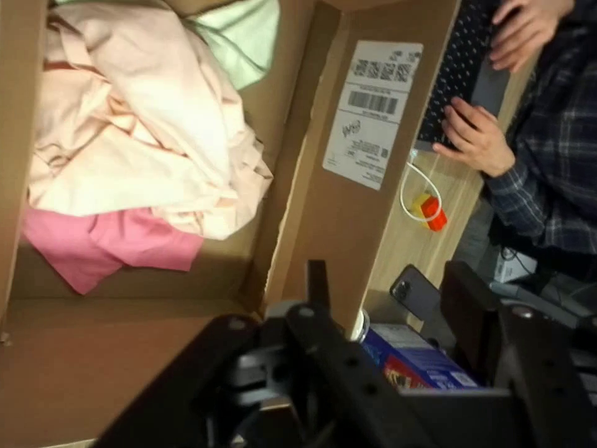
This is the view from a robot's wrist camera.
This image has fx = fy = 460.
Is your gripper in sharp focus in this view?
No, the dark gripper at the bottom looks blurry.
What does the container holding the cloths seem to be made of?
It seems to be made of brown cardboard.
Please report the distance between the lens and the pink cloth seen at (116, 242).
583 mm
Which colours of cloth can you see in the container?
Peach, bright pink and pale green.
